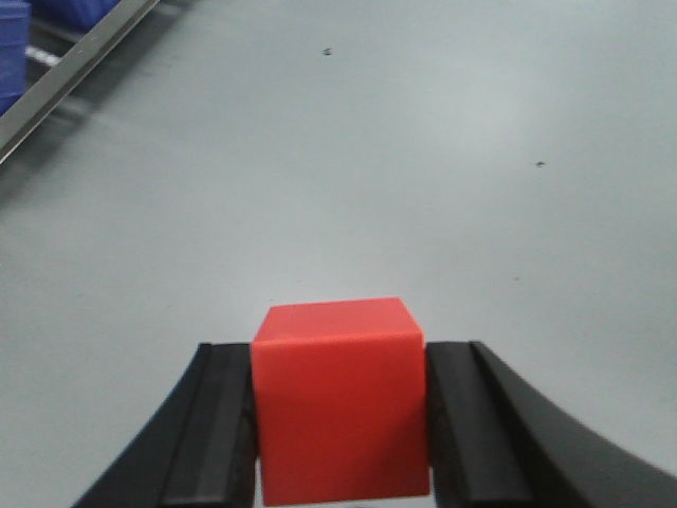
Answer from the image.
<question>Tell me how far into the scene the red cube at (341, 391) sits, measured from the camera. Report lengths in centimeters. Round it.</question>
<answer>Around 10 cm.</answer>
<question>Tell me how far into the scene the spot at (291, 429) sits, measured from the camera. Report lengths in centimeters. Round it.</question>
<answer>Around 10 cm.</answer>
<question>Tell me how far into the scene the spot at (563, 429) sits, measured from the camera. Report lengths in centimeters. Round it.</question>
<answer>Around 8 cm.</answer>
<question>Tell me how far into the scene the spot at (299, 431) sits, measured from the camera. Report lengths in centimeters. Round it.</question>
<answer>Around 10 cm.</answer>
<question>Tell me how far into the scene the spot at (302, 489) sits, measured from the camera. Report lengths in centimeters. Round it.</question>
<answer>Around 10 cm.</answer>
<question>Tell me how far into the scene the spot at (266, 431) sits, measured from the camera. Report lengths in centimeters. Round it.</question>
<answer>Around 10 cm.</answer>
